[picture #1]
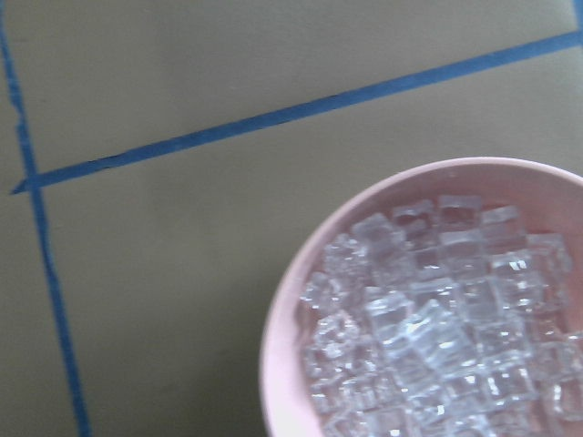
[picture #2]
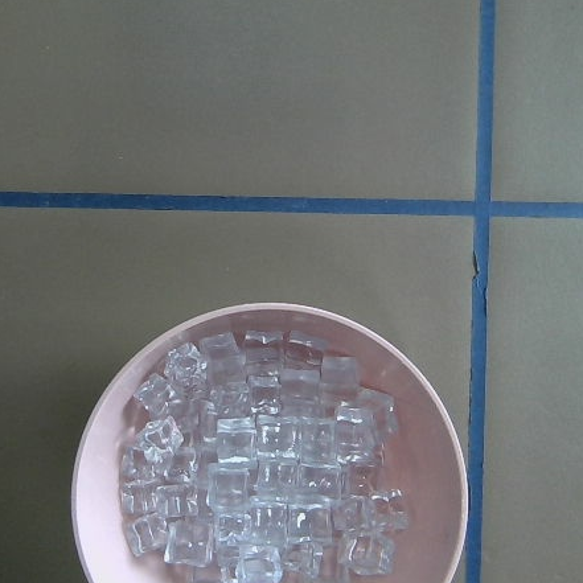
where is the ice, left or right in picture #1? right
